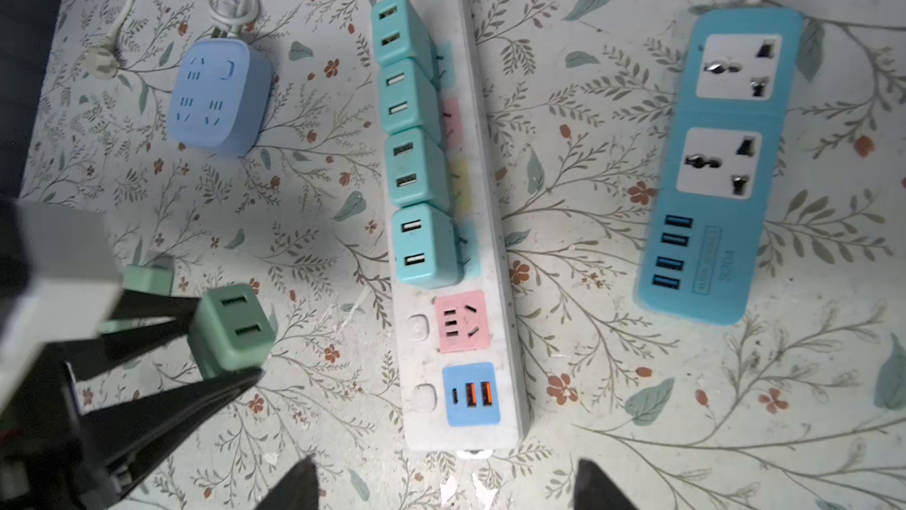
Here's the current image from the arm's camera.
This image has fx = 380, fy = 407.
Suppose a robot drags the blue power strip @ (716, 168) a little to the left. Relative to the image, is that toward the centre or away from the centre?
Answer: Toward the centre
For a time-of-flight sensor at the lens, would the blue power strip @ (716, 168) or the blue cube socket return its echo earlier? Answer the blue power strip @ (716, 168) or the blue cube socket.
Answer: The blue power strip
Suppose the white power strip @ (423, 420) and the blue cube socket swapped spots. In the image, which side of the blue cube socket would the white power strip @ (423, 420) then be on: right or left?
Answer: Left
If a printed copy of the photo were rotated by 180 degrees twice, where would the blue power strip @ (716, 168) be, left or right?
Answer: Right
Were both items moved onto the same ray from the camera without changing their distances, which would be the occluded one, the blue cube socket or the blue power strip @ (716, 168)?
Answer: The blue cube socket
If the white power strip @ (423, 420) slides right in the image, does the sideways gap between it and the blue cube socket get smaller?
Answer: No
